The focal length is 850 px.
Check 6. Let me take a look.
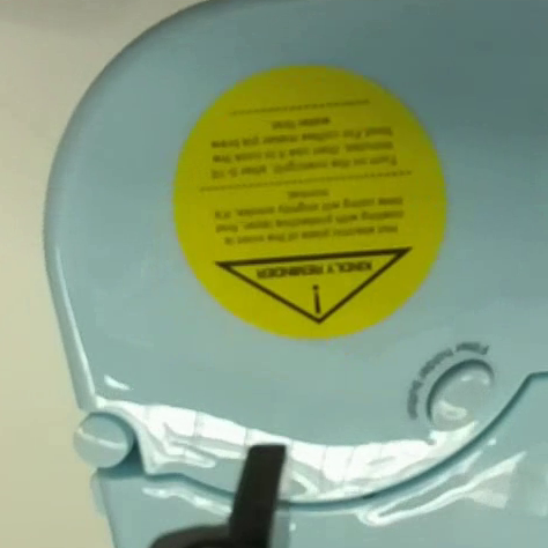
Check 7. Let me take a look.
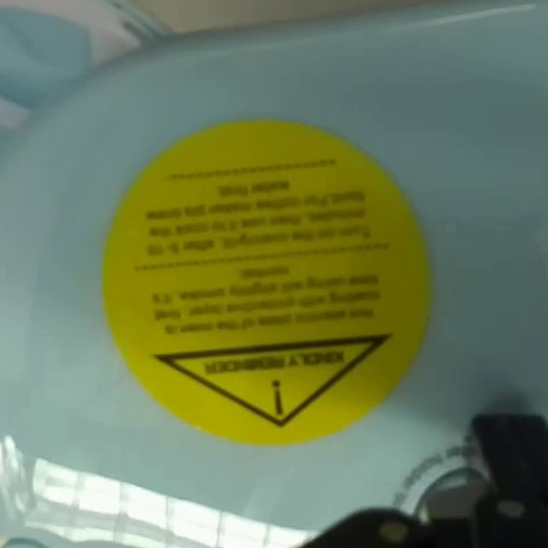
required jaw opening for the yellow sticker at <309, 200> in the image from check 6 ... 0.06 m.
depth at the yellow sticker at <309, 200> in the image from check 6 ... 0.20 m.
